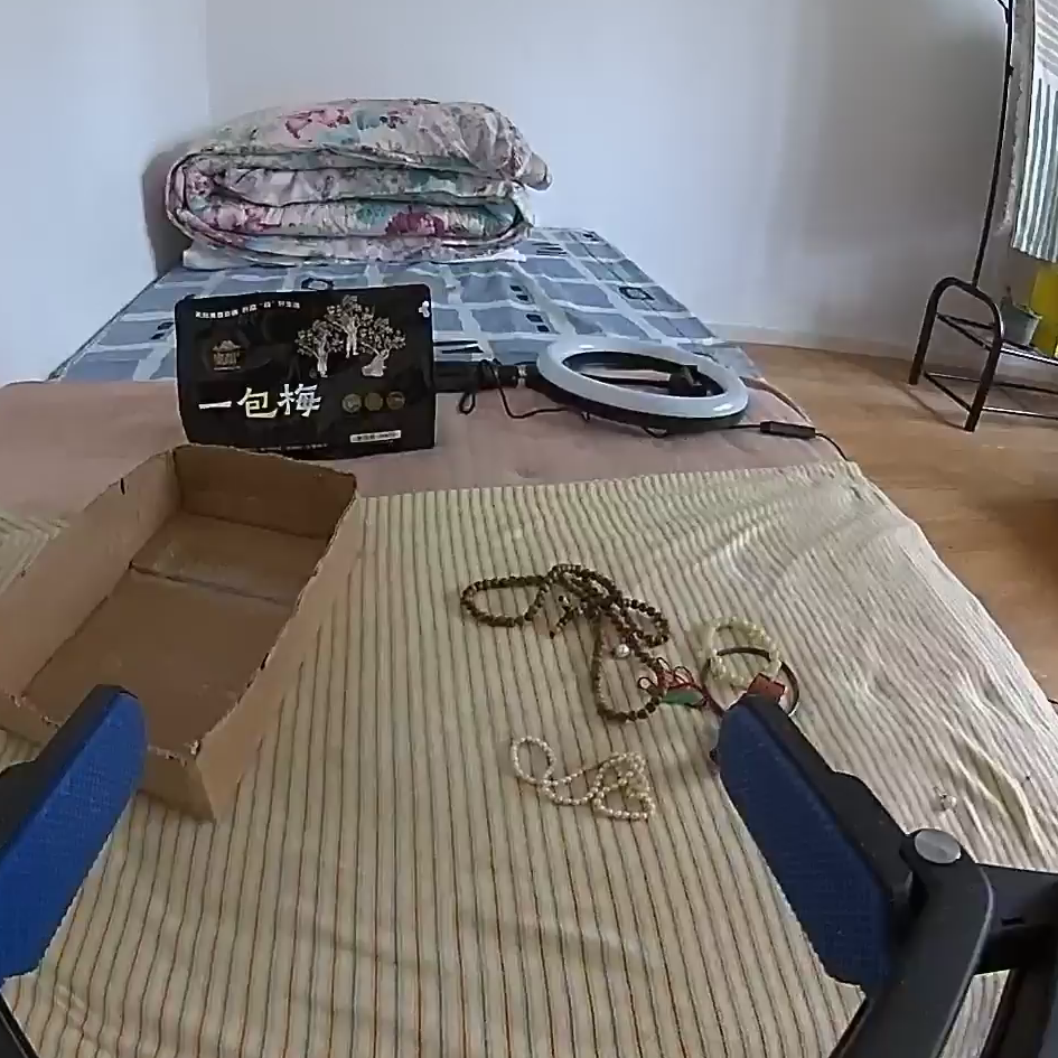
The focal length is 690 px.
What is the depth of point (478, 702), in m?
0.392
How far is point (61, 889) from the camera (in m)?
0.074
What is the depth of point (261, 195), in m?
1.203
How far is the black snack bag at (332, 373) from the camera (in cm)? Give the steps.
True span ≈ 23.1 cm
Edge pixels: (177, 381), (432, 368)
Apparent span = √((432 − 177)² + (381 − 368)²) = 255 px
Distance from the camera = focal length × true span ÷ apparent span = 690 × 23.1 ÷ 255 = 62.5 cm
